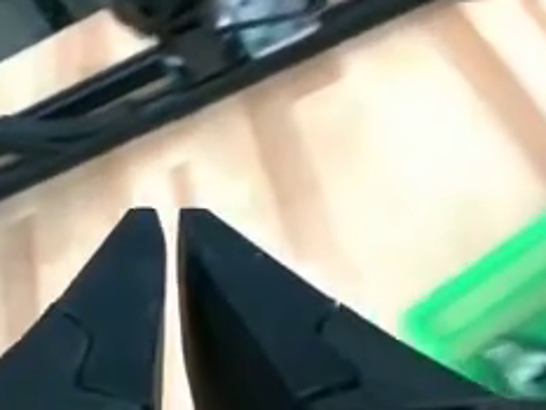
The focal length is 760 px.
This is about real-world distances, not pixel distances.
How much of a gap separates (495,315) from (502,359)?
0.069 feet

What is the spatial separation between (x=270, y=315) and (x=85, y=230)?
509mm

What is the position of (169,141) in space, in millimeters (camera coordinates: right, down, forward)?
(-80, -48, 586)

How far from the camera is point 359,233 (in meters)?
0.488

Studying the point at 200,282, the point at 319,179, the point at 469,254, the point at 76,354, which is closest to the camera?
the point at 76,354

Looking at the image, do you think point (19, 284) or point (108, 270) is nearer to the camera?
point (108, 270)

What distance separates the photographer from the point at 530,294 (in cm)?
40.9

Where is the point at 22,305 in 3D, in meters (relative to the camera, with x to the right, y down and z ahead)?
(-0.182, 0.075, 0.544)

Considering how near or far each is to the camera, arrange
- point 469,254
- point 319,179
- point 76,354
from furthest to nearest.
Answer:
point 319,179
point 469,254
point 76,354

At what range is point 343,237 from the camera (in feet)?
1.607

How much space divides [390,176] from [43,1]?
143.5 cm

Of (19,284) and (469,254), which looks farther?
(19,284)

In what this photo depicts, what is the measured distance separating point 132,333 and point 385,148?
457mm

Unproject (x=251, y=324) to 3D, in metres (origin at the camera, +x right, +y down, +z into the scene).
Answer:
(-0.002, 0.011, 0.074)

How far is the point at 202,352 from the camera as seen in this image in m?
0.092

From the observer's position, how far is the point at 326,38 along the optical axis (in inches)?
22.82

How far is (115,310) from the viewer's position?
7.3cm

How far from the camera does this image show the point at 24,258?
0.568 m

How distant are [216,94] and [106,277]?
20.39 inches

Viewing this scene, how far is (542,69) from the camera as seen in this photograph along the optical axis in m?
0.510

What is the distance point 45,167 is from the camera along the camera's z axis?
1.979ft

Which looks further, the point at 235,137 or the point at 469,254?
the point at 235,137

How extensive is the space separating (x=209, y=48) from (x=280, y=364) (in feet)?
1.724
